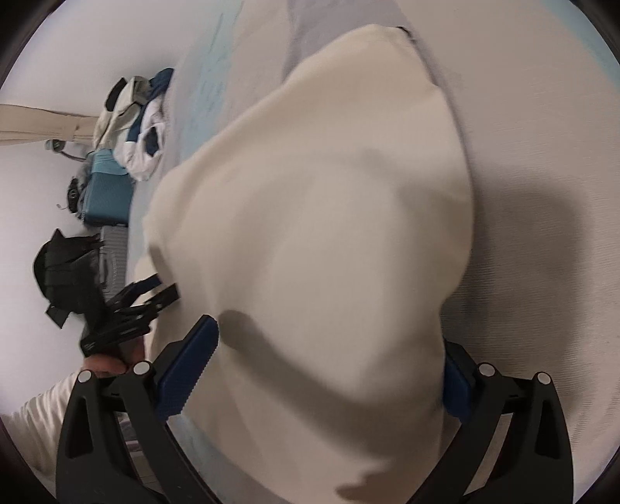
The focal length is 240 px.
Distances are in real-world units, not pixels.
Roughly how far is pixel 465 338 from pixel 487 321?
0.58 inches

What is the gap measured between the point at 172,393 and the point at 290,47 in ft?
1.118

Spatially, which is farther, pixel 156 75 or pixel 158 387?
pixel 156 75

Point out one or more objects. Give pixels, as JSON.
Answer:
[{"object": "black bag", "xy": [66, 271]}, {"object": "teal case", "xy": [107, 190]}]

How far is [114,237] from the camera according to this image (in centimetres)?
81.8

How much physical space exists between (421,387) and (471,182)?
10.2cm

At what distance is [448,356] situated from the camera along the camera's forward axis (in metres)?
0.082

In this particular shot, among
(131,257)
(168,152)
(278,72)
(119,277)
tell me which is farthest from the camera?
(119,277)

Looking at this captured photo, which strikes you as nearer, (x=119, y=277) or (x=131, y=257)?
(x=131, y=257)

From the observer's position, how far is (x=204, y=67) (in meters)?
0.390

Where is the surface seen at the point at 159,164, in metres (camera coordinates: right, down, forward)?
(-0.429, -0.238, 0.522)

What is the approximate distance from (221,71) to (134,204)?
69.1 cm

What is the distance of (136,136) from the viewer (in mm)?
540

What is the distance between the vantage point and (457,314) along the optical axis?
0.104m

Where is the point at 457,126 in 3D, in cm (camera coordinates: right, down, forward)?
(8.3, -7.3, 10.7)

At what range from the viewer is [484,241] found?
98 millimetres

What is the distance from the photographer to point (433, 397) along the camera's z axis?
79 millimetres

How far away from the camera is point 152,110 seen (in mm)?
518
